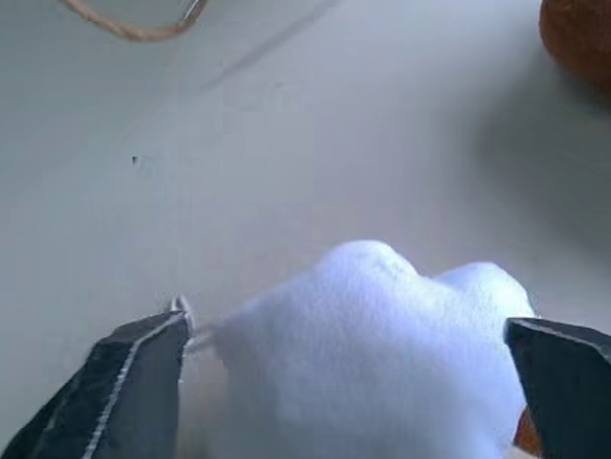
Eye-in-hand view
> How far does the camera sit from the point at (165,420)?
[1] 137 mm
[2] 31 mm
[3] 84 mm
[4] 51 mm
3
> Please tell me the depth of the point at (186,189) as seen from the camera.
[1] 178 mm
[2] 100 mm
1
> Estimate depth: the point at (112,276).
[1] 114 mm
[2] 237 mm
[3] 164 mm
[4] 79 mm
3
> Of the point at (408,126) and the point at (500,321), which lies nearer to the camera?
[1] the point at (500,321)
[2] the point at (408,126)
1
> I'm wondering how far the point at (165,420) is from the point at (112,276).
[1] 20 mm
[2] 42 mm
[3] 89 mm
3
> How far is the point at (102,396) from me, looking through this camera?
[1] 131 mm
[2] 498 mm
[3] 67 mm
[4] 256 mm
3
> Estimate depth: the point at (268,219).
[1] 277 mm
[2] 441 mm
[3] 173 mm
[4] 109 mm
3
